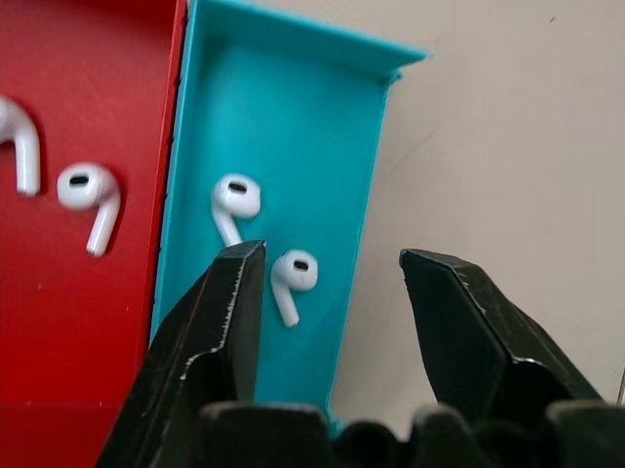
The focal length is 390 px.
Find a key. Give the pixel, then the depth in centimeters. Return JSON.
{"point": null, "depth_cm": null}
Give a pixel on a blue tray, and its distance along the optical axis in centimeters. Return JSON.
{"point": [278, 118], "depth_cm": 14}
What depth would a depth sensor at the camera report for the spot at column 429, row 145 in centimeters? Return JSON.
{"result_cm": 15}
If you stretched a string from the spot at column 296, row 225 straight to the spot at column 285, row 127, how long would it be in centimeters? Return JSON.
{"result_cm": 4}
